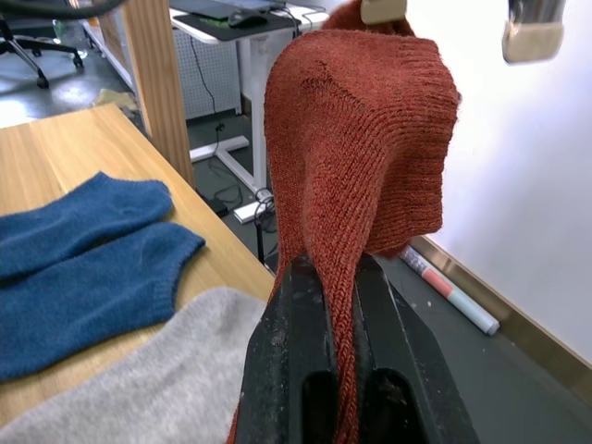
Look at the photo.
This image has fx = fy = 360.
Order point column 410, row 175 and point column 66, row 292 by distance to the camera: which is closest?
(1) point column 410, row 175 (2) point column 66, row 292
(1)
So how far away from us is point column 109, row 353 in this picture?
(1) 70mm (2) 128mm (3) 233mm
(3)
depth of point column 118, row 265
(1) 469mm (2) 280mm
(2)
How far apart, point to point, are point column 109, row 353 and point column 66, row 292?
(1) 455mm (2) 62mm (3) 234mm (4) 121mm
(2)
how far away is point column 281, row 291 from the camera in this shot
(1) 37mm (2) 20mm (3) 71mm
(3)
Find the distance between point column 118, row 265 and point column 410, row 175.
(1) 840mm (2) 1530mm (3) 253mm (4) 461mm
(3)
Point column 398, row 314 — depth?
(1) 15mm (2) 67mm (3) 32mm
(2)
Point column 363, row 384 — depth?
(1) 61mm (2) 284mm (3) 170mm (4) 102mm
(1)
